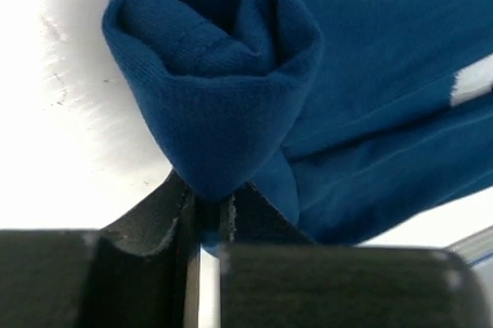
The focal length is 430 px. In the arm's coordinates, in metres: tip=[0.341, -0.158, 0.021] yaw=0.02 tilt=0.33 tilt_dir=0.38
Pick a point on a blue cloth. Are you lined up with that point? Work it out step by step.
Blue cloth: at (331, 56)
Where the gripper would land: (209, 135)
Gap right in the picture ≈ 0.041 m
Gap up in the picture ≈ 0.033 m
Picture right, in the arm's axes = (cos(yaw), sin(yaw)) = (cos(0.02), sin(0.02)) = (1.000, 0.020)
Picture up, in the arm's axes = (-sin(yaw), cos(yaw)) = (-0.020, 1.000)
Move = gap right * picture right + gap up * picture up = 0.041 * (1.000, 0.020) + 0.033 * (-0.020, 1.000) = (0.040, 0.034) m
Target = tip + move = (0.341, -0.158) + (0.040, 0.034) = (0.381, -0.124) m
Length of the move = sqrt(0.040^2 + 0.034^2) = 0.052 m
Lined up (within 0.02 m)? 0.052 >= 0.02, so no
